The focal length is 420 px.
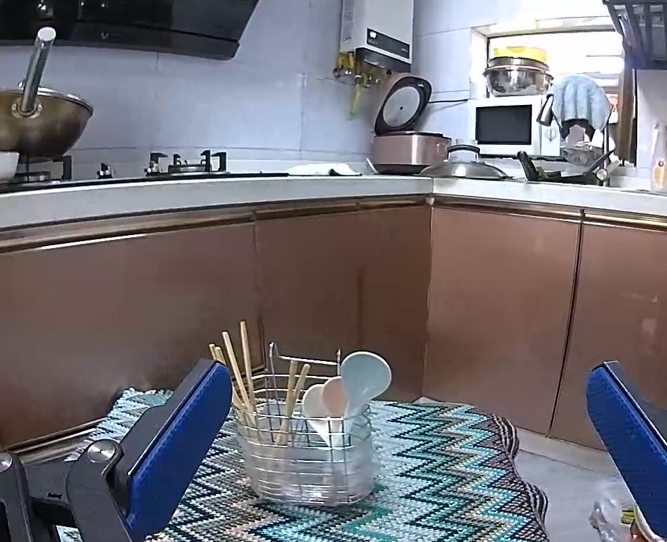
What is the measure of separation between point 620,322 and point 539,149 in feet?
2.632

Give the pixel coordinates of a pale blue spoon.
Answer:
[367, 377]

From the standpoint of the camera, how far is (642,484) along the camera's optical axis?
0.229ft

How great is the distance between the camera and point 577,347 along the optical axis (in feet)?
3.089

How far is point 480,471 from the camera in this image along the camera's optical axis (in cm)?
45.5

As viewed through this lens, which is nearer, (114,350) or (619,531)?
(114,350)

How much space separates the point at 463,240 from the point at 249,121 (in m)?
0.818

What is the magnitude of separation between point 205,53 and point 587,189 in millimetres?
1161

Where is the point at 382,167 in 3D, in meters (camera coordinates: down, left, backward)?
(-0.412, -0.191, -1.629)

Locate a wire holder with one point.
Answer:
(306,459)

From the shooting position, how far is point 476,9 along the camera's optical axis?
1496mm

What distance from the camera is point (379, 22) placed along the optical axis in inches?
58.07

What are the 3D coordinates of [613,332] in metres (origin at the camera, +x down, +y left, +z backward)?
(0.169, -0.685, -0.865)

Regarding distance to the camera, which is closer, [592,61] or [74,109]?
[74,109]

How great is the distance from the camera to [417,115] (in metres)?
1.728

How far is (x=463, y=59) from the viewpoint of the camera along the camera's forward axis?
1.590m

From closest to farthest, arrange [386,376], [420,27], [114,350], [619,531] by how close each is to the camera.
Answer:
[386,376] → [114,350] → [619,531] → [420,27]

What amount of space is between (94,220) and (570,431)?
1.229 m

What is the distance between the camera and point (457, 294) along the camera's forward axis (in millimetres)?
1184
